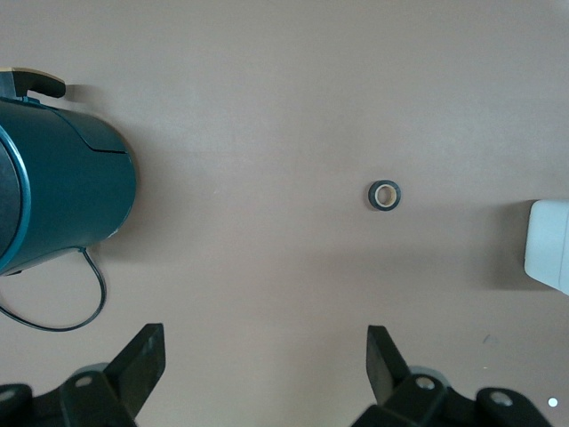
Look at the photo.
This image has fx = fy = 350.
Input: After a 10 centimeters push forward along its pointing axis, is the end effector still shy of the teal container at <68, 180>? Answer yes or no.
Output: yes
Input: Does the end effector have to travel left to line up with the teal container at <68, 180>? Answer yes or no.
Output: yes
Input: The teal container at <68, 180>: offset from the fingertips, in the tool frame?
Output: left by 25.4 centimeters, up by 8.5 centimeters, forward by 25.4 centimeters
